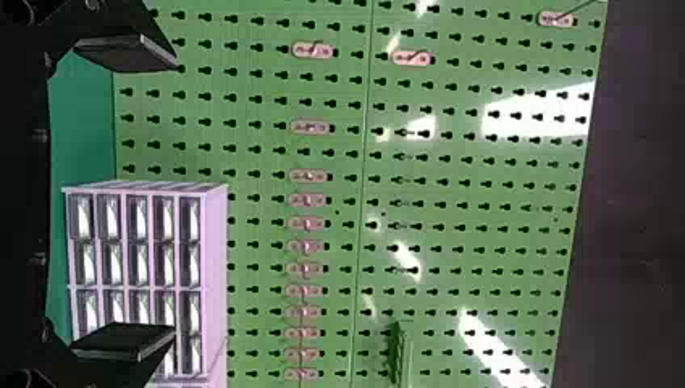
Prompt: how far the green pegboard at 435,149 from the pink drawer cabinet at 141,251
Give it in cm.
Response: The distance separating the green pegboard at 435,149 and the pink drawer cabinet at 141,251 is roughly 58.4cm.

